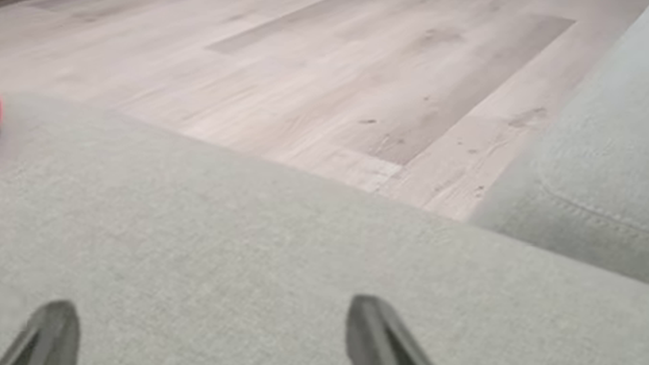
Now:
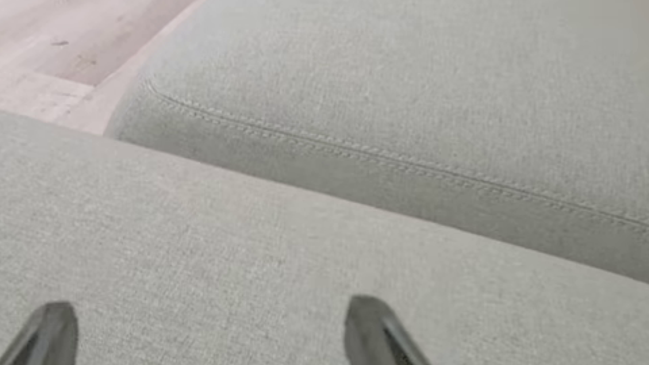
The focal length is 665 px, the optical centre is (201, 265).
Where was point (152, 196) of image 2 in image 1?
[620, 318]
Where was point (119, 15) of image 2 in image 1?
[426, 95]
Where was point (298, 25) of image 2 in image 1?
out of view
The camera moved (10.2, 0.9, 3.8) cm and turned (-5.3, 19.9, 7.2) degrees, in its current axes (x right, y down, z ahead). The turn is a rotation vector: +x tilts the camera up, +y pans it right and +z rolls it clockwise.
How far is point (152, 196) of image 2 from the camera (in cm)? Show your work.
In image 1: (620, 318)
Lens distortion: small
With the camera's turn undone = (620, 318) rotated by (5.3, -19.9, -7.2) degrees = (346, 221)
Shift in x = 346 − 152 = 194 px
Pixels from centre = 346 − 201 = 145 px
Depth = (focal length × move right − pixels from centre × move ahead) ÷ shift = (665 × 10.2 − 145 × 3.8) ÷ 194 = (6783 − 551) ÷ 194 = 6232 ÷ 194 = 32.1 cm
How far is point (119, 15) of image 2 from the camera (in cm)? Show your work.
In image 1: (426, 95)
Lens distortion: small
With the camera's turn undone = (426, 95) rotated by (5.3, -19.9, -7.2) degrees = (164, 25)
Shift in x = 164 − 119 = 45 px
Pixels from centre = 164 − 201 = -37 px
Depth = (focal length × move right − pixels from centre × move ahead) ÷ shift = (665 × 10.2 − (-37) × 3.8) ÷ 45 = (6783 − (-140.6)) ÷ 45 = 6923.6 ÷ 45 = 153.9 cm
